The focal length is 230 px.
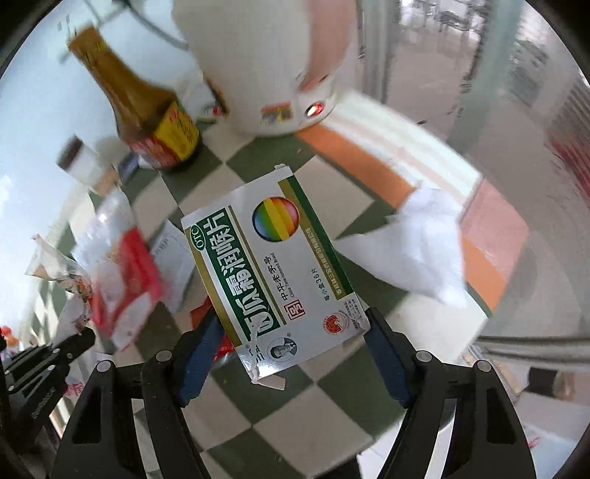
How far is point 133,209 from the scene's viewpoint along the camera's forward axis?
0.269 m

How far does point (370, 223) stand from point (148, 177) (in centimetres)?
30.9

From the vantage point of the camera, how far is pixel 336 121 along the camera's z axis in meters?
0.240

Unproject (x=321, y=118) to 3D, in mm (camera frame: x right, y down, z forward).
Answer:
(35, -156, 237)

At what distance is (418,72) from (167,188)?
1.361 ft

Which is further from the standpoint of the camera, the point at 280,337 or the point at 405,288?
the point at 405,288

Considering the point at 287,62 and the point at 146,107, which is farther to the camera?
the point at 146,107

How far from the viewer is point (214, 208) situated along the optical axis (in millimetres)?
118

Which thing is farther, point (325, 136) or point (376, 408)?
point (325, 136)

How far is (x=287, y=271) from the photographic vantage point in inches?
4.42

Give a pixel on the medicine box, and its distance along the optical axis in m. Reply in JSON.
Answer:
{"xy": [275, 271], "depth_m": 0.112}

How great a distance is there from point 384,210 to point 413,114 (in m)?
0.279

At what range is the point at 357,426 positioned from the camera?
14.9 cm

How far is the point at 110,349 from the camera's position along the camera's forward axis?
0.698 ft

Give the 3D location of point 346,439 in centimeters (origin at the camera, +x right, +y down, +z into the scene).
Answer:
(4.7, 16.6, 14.6)

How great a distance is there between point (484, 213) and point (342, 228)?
16.0 cm

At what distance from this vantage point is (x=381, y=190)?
20.4 centimetres

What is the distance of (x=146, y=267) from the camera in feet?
0.745
